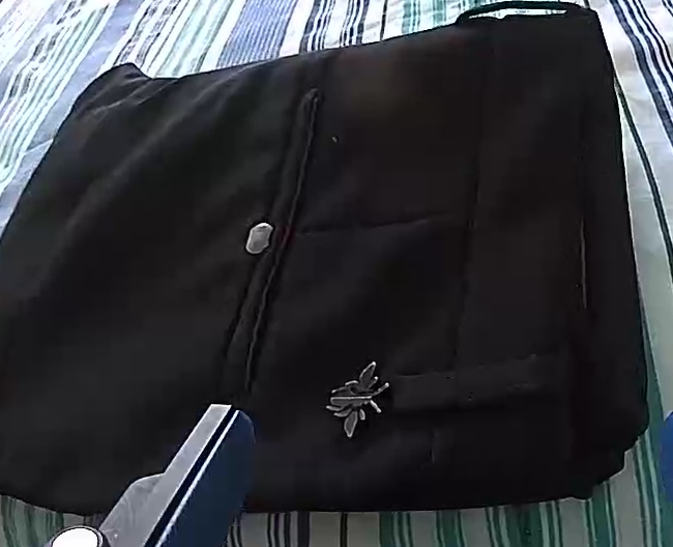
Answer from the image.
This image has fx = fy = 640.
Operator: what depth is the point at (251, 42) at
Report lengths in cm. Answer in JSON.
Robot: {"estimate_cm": 44.2}
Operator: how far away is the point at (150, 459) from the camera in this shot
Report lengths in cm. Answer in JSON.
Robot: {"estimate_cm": 19.7}
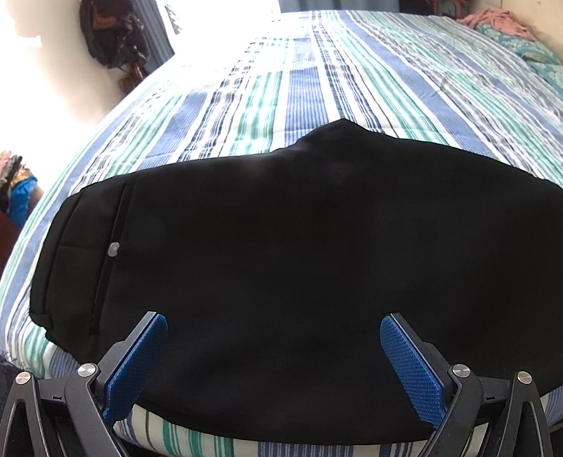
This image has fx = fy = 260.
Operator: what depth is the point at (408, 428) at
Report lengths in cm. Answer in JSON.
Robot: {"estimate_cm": 9.8}
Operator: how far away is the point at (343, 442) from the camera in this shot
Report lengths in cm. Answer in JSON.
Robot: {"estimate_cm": 10.0}
